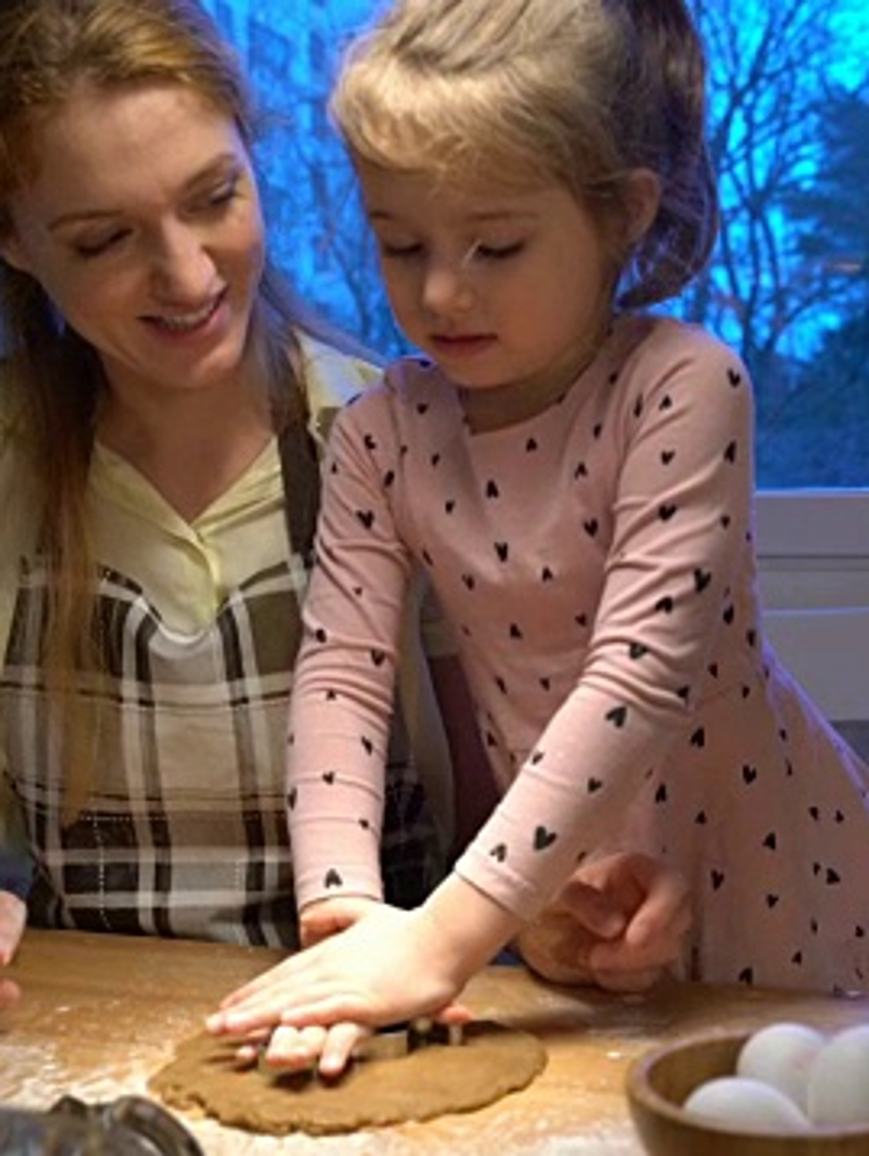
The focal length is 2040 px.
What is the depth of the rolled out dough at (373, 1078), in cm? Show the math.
Endpoints: (148, 1088), (546, 1068)
Physical size ≈ 21.1 cm
Apparent size = sqrt((546 - 148)^2 + (1088 - 1068)^2) = 399 px
Distance = focal length * physical size / apparent size = 2040 * 21.1 / 399 = 107.9 cm
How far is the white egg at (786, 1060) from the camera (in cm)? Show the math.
Endpoints: (820, 1030), (797, 1106)
Physical size ≈ 3.6 cm
Apparent size = sqrt((820 - 797)^2 + (1106 - 1030)^2) = 79 px
Distance = focal length * physical size / apparent size = 2040 * 3.6 / 79 = 93.0 cm
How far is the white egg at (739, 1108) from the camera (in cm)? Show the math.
Endpoints: (682, 1106), (810, 1123)
Physical size ≈ 5.5 cm
Apparent size = sqrt((810 - 682)^2 + (1123 - 1106)^2) = 129 px
Distance = focal length * physical size / apparent size = 2040 * 5.5 / 129 = 87.0 cm
